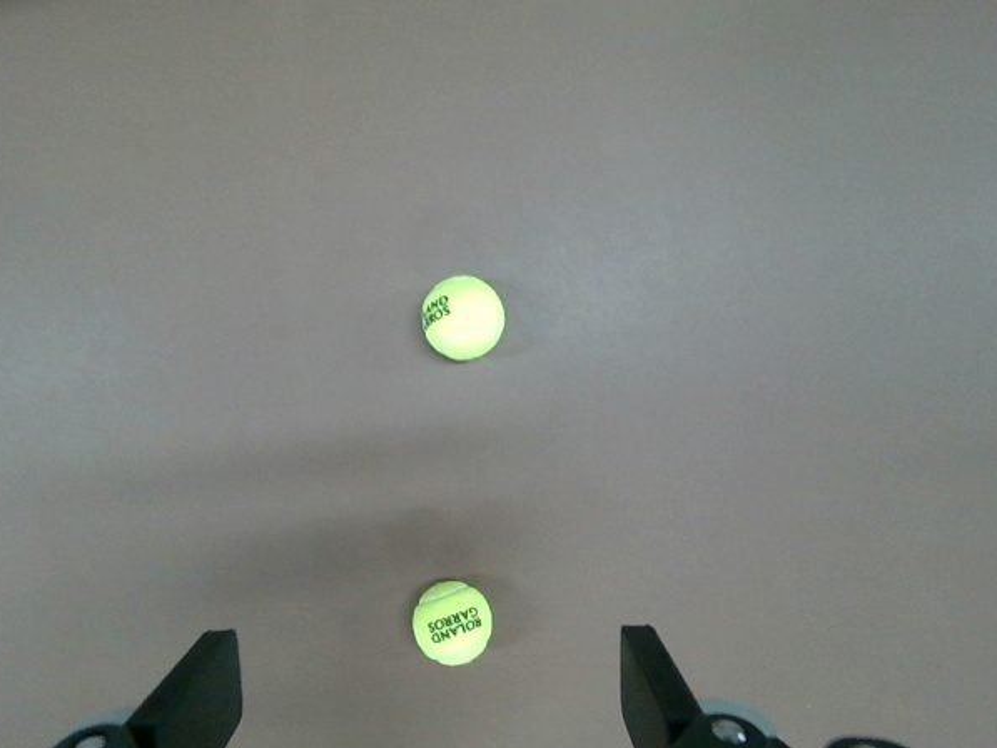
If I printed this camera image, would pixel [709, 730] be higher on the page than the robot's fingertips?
nope
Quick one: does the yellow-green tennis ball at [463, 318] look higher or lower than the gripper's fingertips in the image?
higher
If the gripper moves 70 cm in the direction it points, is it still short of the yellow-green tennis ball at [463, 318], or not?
nope
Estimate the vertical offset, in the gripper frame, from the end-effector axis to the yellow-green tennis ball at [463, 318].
up: 8.6 cm
